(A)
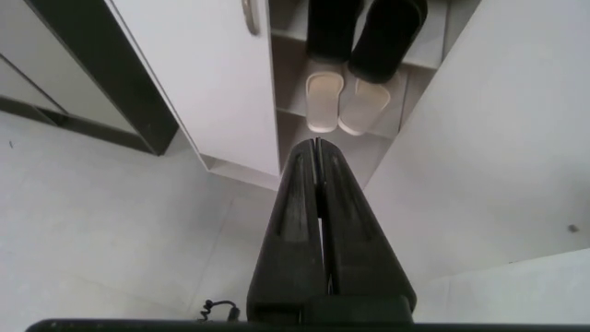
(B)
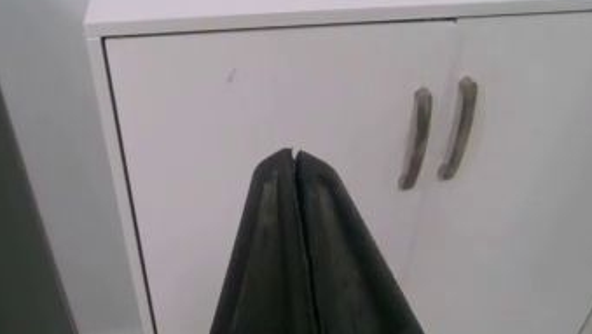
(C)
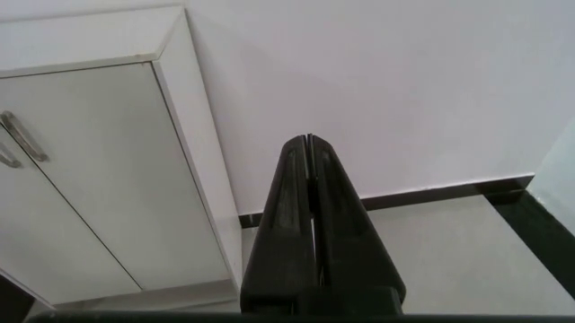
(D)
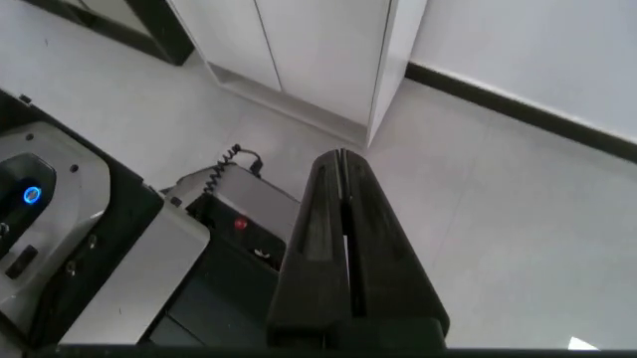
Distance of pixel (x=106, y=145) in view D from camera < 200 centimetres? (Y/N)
Y
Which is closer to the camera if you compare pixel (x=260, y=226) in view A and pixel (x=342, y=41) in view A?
pixel (x=342, y=41) in view A
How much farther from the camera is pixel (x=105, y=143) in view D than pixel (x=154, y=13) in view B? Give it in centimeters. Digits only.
62
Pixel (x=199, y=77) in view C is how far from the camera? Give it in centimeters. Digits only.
69
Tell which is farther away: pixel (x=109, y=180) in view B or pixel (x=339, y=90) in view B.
pixel (x=109, y=180) in view B
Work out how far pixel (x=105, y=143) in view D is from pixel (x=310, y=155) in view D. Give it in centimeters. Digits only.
63
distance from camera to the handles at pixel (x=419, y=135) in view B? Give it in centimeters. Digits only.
42
